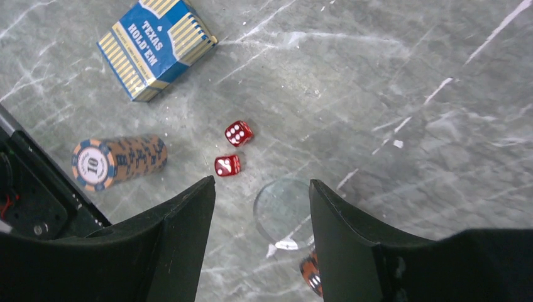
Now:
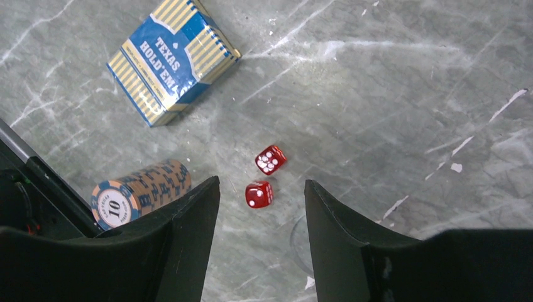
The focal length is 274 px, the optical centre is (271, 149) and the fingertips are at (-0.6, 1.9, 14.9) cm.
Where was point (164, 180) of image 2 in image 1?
[141, 147]
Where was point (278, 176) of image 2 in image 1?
[245, 150]
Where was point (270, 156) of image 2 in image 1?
[238, 129]
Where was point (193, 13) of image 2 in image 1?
[176, 1]
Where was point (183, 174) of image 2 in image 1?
[160, 147]
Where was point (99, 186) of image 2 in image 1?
[80, 144]
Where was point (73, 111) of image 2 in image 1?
[62, 88]
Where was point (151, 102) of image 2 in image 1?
[134, 78]
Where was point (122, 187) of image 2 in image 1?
[102, 145]
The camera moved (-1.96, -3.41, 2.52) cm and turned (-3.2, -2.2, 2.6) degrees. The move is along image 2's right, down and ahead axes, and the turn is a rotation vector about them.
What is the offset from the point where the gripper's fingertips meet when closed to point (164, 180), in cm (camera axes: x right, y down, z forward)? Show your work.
Match in image 1: (141, 147)
Lens distortion: small
Corrected for the turn = (141, 147) rotated by (3.2, 2.2, -2.6) degrees = (153, 137)
Parallax in y = 137 − 180 = -43 px
Pixels from centre = 137 − 149 = -12 px
Depth = (focal length × move down − pixels from centre × move ahead) / parallax = (274 × (-3.41) − (-12) × 2.52) / (-43) = (-934.34 − (-30.24)) / (-43) = -904.1 / (-43) = 21.0 cm
Right of the camera = (x − centre x) × depth / focal length = (164 − 271) × 21.0 / 274 = -8.2 cm
Down from the camera = (y − centre y) × depth / focal length = (180 − 149) × 21.0 / 274 = 2.4 cm
Offset = (right, down, depth) − fingertips = (-8.2, 2.4, 21.0) − (-0.6, 1.9, 14.9) = (-7.6, 0.5, 6.1) cm
Between the fingers? no
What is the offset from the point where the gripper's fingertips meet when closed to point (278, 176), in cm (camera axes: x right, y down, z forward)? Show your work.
Match in image 1: (245, 150)
Lens distortion: small
Corrected for the turn = (245, 150) rotated by (3.2, 2.2, -2.6) degrees = (255, 136)
Parallax in y = 136 − 176 = -40 px
Pixels from centre = 136 − 149 = -13 px
Depth = (focal length × move down − pixels from centre × move ahead) / parallax = (274 × (-3.41) − (-13) × 2.52) / (-40) = (-934.34 − (-32.76)) / (-40) = -901.58 / (-40) = 22.5 cm
Right of the camera = (x − centre x) × depth / focal length = (278 − 271) × 22.5 / 274 = 0.6 cm
Down from the camera = (y − centre y) × depth / focal length = (176 − 149) × 22.5 / 274 = 2.2 cm
Offset = (right, down, depth) − fingertips = (0.6, 2.2, 22.5) − (-0.6, 1.9, 14.9) = (1.2, 0.3, 7.6) cm
Between the fingers? no
